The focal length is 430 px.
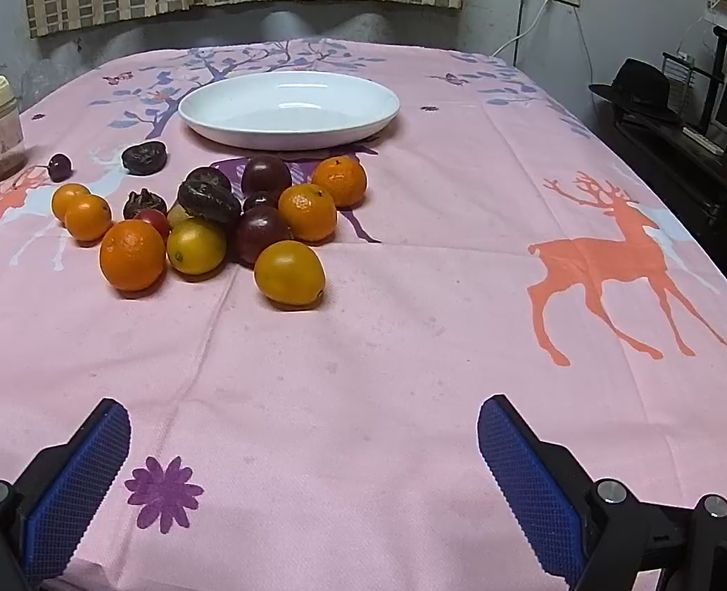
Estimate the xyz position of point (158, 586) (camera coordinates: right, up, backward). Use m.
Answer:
(-0.071, -0.110, -0.121)

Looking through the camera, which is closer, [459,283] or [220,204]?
[220,204]

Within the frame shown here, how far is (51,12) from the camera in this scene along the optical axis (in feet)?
3.076

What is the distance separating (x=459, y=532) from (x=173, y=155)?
41.7 cm

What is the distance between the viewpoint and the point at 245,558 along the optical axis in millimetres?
134

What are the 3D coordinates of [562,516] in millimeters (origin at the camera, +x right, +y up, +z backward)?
(39, -42, -69)

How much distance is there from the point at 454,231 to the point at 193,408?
0.744 ft

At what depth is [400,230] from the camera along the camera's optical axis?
32.2 cm

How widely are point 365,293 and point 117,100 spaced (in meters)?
0.573

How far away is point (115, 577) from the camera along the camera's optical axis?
11.9 centimetres

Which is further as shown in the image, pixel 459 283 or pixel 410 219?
pixel 410 219

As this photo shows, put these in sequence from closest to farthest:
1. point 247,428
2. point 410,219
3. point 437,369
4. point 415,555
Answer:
point 415,555 → point 247,428 → point 437,369 → point 410,219

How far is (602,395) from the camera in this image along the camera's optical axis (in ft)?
0.692

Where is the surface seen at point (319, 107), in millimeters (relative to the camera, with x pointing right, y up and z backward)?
(-51, 239, -513)

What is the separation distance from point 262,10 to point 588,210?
119.7cm

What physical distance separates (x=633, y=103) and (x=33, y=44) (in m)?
2.050

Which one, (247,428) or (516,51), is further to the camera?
(516,51)

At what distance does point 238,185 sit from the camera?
0.361 metres

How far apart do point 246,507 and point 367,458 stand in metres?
0.054

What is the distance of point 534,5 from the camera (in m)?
1.084

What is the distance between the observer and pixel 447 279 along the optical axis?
27.7 cm

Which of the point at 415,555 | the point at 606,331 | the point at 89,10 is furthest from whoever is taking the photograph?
the point at 89,10

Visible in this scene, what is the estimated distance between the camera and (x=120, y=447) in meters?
0.094
